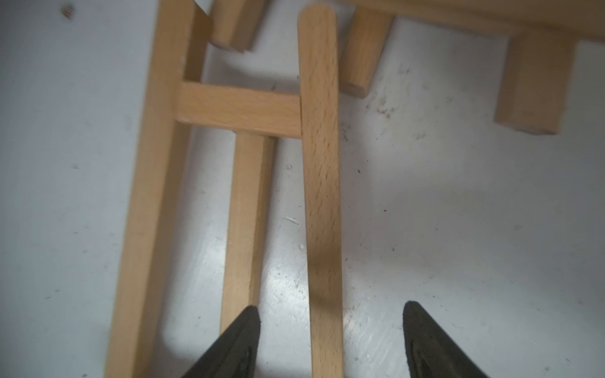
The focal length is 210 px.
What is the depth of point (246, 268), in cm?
13.0
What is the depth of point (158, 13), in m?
0.110
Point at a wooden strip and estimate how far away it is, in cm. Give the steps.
Location: (318, 38)
Edges: (304, 191), (339, 190)
Size in the image = √((339 - 304)² + (191 - 190)²) = 35 px
True size ≈ 1.8 cm
Distance = focal length · true size / size in the image = 210 · 1.8 / 35 = 10.8 cm
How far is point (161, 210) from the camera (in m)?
0.120
